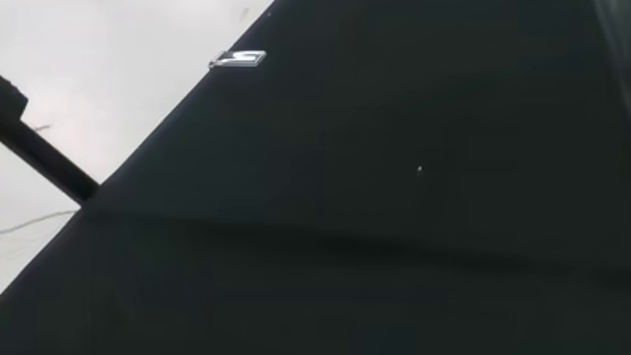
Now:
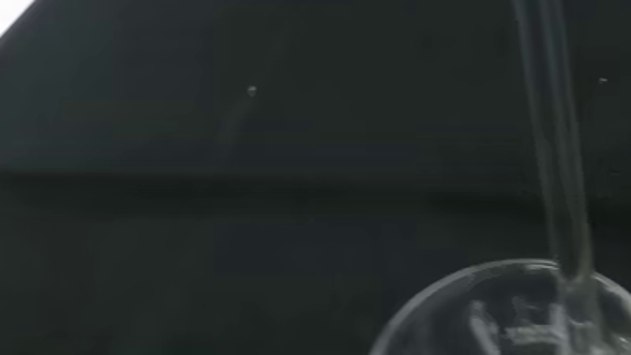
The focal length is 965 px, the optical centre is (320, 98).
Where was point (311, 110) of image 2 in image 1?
[477, 191]
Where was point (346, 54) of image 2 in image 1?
[504, 147]
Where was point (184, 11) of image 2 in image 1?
[347, 99]
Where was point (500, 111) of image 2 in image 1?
out of view
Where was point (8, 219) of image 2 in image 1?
[206, 262]
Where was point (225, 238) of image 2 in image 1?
[410, 292]
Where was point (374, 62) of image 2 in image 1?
[532, 155]
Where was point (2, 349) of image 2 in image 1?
out of view
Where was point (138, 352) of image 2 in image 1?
out of view
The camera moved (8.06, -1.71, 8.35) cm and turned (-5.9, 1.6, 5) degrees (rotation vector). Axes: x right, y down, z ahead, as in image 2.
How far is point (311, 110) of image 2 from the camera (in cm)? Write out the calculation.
Same point in image 1: (477, 191)
Lens distortion: small
Corrected for the turn = (477, 191) rotated by (5.9, -1.6, -5) degrees = (452, 79)
Shift in x = 452 - 311 = 141 px
Pixels from centre = 452 - 320 = 132 px
Depth = (focal length · move right - pixels from centre · move ahead) / shift = (965 · 8.06 - 132 · 8.35) / 141 = (7777.9 - 1102.2) / 141 = 6675.7 / 141 = 47.3 cm
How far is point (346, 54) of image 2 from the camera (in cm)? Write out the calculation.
Same point in image 1: (504, 147)
Lens distortion: small
Corrected for the turn = (504, 147) rotated by (5.9, -1.6, -5) degrees = (476, 33)
Shift in x = 476 - 346 = 130 px
Pixels from centre = 476 - 320 = 156 px
Depth = (focal length · move right - pixels from centre · move ahead) / shift = (965 · 8.06 - 156 · 8.35) / 130 = (7777.9 - 1302.6) / 130 = 6475.3 / 130 = 49.8 cm
